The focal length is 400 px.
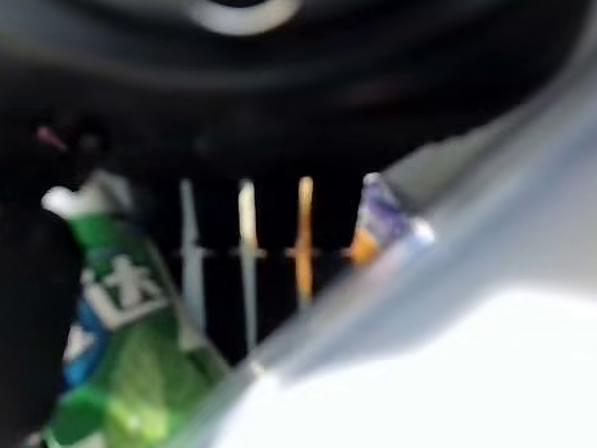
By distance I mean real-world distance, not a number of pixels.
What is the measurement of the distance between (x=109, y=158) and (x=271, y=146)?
3.0 centimetres

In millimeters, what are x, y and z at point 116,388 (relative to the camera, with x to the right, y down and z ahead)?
(-33, 30, 69)

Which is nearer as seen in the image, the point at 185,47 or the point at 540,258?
the point at 185,47

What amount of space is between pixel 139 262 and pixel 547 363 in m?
0.08

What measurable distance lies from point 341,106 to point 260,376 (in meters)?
0.05

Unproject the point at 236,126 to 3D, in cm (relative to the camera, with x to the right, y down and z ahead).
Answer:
(-1.1, -1.6, 6.9)

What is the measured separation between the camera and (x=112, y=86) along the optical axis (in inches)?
2.29

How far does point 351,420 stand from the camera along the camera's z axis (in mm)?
76

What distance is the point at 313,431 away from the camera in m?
0.08

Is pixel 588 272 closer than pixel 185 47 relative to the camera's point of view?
No

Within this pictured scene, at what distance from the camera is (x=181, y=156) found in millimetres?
74

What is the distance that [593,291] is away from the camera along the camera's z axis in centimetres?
8.1

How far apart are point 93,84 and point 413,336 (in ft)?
0.23

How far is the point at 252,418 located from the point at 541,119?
0.283 feet

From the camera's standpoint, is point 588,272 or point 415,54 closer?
point 415,54

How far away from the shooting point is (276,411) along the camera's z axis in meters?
0.08

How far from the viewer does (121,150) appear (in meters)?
0.07

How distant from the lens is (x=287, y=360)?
80 millimetres

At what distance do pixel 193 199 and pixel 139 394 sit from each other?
0.146 ft

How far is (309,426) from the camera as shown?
76 mm

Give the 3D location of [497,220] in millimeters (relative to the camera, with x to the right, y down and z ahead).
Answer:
(39, 0, 84)
